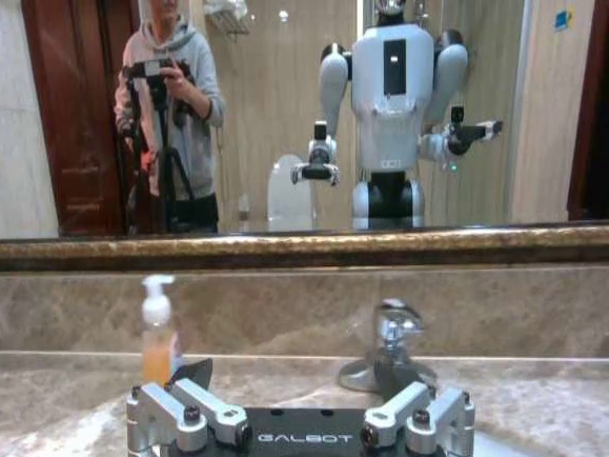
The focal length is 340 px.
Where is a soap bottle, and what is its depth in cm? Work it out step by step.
Location: (161, 353)
Opposite edges: (144, 330), (175, 329)
Apparent size = √((175 − 144)² + (330 − 329)²) = 31 px
Real size ≈ 4.1 cm
Depth = focal length × real size ÷ apparent size = 340 × 4.1 ÷ 31 = 45.0 cm
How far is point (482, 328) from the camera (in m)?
0.493
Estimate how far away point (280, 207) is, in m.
2.214
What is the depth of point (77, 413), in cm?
46.1
